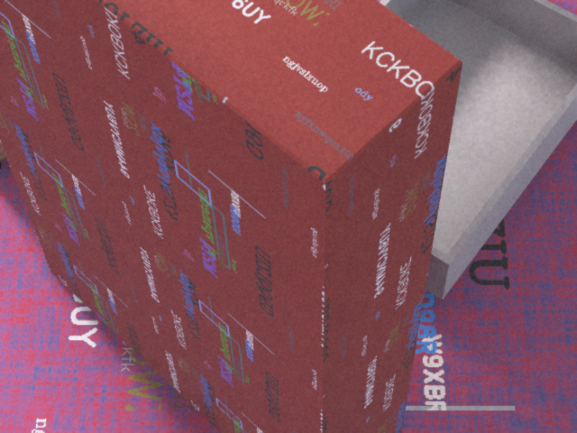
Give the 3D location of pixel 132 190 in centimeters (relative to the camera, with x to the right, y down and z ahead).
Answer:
(-5.6, -0.9, 45.3)

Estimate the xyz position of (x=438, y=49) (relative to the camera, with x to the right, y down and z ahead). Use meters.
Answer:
(0.041, -0.046, 0.346)

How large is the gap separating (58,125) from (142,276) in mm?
83

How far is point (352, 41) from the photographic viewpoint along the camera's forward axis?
0.348 metres

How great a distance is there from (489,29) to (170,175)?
1.188 ft

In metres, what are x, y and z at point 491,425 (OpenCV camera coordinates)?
(0.098, 0.100, 0.608)

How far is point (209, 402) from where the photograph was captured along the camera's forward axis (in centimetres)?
58.4

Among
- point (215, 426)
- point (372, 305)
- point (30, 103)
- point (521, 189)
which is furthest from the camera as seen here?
point (521, 189)

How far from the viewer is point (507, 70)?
0.710m

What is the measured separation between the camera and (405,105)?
33.7 cm

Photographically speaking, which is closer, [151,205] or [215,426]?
[151,205]

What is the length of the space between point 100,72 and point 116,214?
10.4cm

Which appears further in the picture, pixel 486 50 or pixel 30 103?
pixel 486 50

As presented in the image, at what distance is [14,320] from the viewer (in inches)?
25.21

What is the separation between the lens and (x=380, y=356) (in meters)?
0.474

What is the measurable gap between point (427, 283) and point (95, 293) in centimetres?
16.6

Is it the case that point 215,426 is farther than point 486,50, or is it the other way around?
point 486,50

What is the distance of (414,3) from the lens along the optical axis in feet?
2.393

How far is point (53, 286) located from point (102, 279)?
0.262ft

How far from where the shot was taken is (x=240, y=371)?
0.507 meters

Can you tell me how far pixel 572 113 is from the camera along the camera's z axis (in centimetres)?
67.6

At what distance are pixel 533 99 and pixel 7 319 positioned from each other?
1.008 feet

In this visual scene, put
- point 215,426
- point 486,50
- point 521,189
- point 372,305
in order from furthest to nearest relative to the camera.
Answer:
point 486,50 > point 521,189 > point 215,426 > point 372,305
